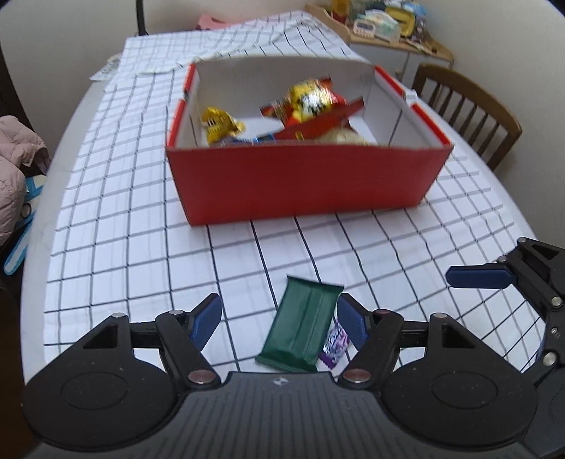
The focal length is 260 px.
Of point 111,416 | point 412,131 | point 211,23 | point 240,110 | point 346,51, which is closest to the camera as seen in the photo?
point 111,416

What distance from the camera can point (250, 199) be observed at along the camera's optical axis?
25.3 cm

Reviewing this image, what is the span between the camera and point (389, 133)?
34.7 cm

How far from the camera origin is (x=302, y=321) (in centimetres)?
22.5

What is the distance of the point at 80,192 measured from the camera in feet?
0.979

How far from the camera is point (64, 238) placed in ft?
0.843

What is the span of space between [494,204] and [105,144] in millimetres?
668

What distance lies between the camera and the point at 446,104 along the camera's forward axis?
77.1 centimetres

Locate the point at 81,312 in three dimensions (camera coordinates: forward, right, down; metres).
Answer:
(0.212, -0.209, 0.081)

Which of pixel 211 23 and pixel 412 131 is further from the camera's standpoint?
pixel 211 23

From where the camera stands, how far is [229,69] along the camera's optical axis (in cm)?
32.0

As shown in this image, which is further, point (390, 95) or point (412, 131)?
point (390, 95)

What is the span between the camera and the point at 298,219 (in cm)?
29.3

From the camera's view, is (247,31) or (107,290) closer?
(107,290)

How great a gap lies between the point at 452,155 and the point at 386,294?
32.7 centimetres

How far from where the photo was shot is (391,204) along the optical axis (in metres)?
0.300

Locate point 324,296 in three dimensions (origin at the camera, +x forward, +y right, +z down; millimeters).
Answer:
(238, 41, 56)

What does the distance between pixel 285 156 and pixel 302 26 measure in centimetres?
78.5

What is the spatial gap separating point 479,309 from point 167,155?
36.4 centimetres

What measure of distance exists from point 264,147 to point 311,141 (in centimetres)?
12.7

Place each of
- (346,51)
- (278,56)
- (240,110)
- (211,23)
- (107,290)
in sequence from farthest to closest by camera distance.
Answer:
(211,23) → (346,51) → (240,110) → (278,56) → (107,290)

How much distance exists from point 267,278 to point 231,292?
0.037 meters

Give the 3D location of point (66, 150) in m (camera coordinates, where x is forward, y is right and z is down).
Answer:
(0.351, -0.394, -0.156)
